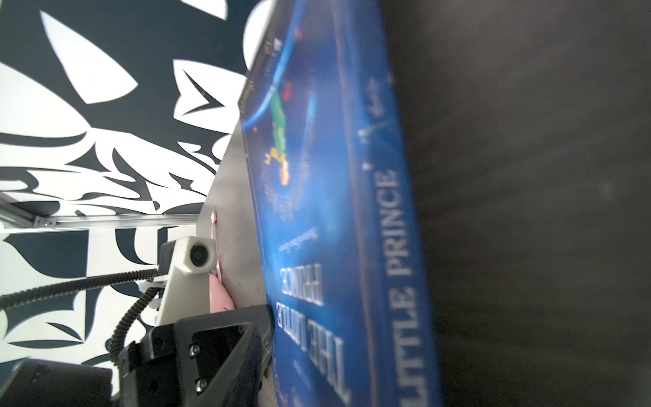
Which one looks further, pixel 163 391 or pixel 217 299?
pixel 217 299

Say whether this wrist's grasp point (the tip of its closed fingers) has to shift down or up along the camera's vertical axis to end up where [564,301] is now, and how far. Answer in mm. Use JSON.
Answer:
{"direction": "up", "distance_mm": 31}

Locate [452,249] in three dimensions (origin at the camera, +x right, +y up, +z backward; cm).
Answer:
(4.3, -1.2, -6.9)

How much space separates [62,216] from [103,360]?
395mm

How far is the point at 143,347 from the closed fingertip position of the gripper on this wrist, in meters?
0.133

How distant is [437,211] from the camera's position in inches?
2.86

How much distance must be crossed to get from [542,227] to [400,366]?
0.051 meters

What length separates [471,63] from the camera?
6.4 centimetres

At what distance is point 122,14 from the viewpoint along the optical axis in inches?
7.83

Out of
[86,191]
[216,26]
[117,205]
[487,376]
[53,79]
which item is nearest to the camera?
[487,376]

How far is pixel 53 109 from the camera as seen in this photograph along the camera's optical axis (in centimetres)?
29.0

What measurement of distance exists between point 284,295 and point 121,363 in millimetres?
124

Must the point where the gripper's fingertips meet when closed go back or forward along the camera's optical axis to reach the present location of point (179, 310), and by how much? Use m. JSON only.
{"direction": "forward", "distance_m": 0.092}

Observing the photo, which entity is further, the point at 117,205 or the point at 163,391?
the point at 117,205

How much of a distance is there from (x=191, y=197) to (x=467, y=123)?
2.256ft

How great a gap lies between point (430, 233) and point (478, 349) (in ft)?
0.104

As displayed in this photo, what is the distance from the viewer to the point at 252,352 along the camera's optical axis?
0.092 metres

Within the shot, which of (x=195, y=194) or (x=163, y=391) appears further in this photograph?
(x=195, y=194)

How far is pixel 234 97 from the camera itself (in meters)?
0.300

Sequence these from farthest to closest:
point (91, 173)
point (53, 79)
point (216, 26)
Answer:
1. point (91, 173)
2. point (53, 79)
3. point (216, 26)

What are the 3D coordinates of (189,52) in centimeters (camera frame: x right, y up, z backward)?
(-12.8, 14.9, -23.7)

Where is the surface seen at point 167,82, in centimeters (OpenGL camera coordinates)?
(-17.1, 13.6, -27.1)

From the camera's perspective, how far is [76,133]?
33.7 centimetres

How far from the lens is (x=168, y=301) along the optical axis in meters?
0.184

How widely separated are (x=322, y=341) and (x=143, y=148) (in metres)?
0.443

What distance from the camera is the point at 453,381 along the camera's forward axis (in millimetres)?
69

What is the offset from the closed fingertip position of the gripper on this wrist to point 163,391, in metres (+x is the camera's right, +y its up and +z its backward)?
(-0.095, -0.062, -0.052)
